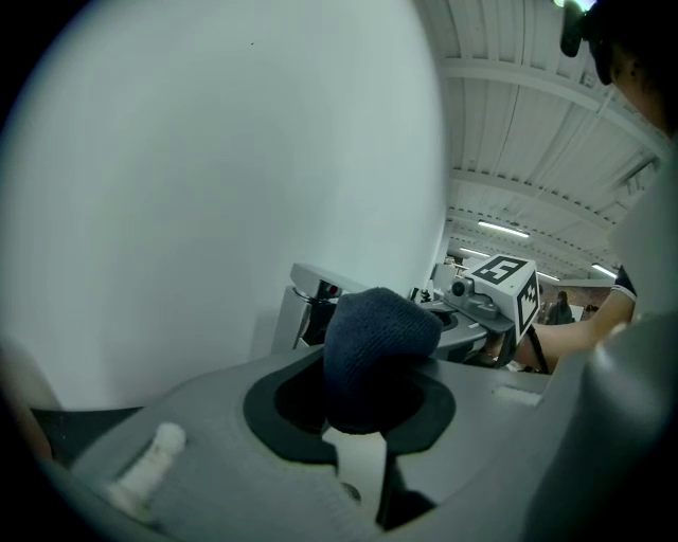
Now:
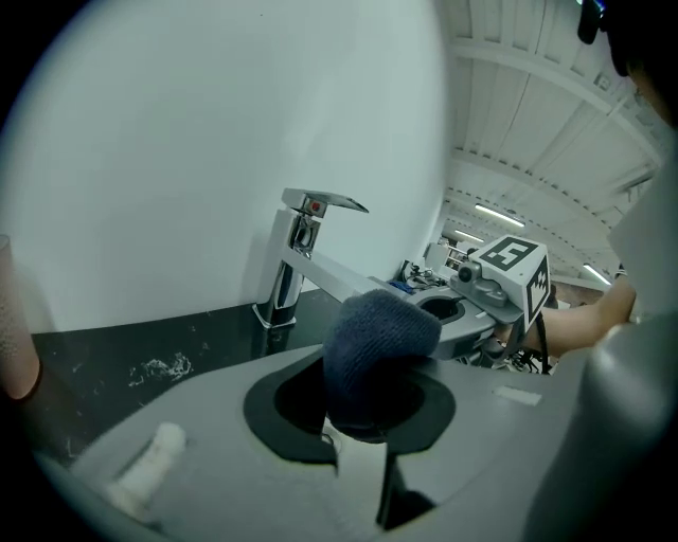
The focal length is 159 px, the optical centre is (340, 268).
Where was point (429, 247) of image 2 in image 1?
[436, 268]
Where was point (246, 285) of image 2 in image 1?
[255, 351]
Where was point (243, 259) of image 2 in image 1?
[250, 331]
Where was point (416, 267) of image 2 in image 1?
[426, 294]
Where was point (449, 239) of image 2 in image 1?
[455, 257]
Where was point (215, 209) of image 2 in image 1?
[214, 286]
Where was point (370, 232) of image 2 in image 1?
[380, 270]
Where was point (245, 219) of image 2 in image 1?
[249, 291]
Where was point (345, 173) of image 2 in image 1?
[355, 219]
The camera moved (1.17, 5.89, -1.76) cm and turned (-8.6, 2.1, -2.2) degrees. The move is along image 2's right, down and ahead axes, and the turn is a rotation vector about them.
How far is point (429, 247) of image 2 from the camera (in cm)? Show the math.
Same point in image 1: (436, 268)
Lens distortion: too large to triangulate
Depth by eye ≈ 362.5 cm
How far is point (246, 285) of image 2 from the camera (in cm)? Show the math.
Same point in image 1: (255, 351)
Lens distortion: too large to triangulate
Depth by eye ≈ 21.7 cm
